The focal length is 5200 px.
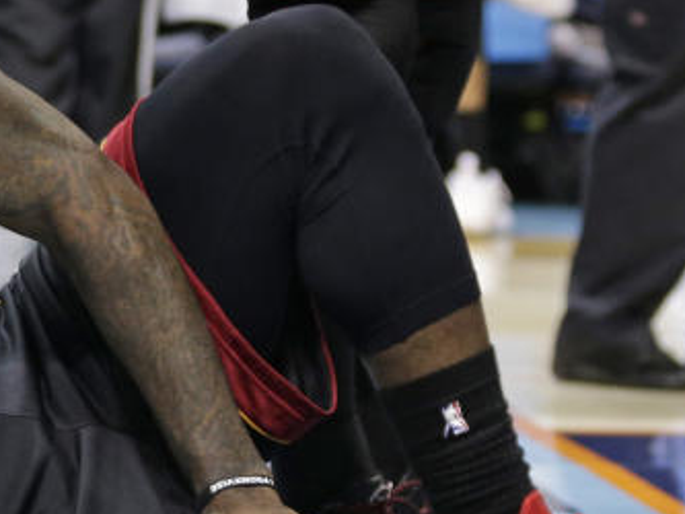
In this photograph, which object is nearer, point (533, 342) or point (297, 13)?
point (297, 13)

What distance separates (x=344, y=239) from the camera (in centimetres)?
593

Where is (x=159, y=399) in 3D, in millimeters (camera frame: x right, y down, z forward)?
(-202, 158, 5743)

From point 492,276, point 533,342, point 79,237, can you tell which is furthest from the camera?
point 492,276

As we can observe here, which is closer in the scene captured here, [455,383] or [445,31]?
[455,383]

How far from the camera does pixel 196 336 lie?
5795 millimetres

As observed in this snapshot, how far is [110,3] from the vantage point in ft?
44.7

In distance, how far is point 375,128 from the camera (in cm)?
596

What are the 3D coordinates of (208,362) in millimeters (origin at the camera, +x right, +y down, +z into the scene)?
(-149, 118, 5787)

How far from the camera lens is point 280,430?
6111 mm

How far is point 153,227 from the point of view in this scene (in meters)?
5.86

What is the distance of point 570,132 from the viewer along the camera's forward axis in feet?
79.7

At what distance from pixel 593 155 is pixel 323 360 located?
20.6 ft

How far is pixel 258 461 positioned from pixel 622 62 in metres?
6.68

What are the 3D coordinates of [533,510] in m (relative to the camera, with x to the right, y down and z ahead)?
(0.22, 0.29, 6.03)

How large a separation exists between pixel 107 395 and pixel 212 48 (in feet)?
1.40

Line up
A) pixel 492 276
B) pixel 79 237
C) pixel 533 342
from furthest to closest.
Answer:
pixel 492 276
pixel 533 342
pixel 79 237

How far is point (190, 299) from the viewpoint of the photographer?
5.83 metres

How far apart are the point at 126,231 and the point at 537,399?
19.5ft

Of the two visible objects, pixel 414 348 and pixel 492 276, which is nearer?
pixel 414 348

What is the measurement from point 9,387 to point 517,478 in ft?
1.99

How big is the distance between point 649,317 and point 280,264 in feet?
21.0

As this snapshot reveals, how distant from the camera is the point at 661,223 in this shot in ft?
39.7
